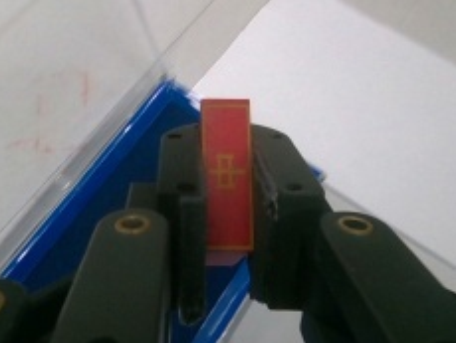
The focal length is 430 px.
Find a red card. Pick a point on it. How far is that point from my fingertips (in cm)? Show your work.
Where the fingertips would meet: at (209, 183), depth: about 10.8 cm
Red card: at (227, 175), depth: about 10.4 cm
Ahead = object depth - fingertip depth = 10.4 - 10.8 = -0.4 cm
Right of the fingertips: about 0.4 cm
Down from the fingertips: about -0.2 cm
Total distance = sqrt(ahead^2 + right^2 + down^2) = sqrt((-0.4)^2 + 0.4^2 + (-0.2)^2) = 0.6 cm
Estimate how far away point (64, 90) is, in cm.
21.1
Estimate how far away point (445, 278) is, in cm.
18.8
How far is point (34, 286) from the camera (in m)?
0.165
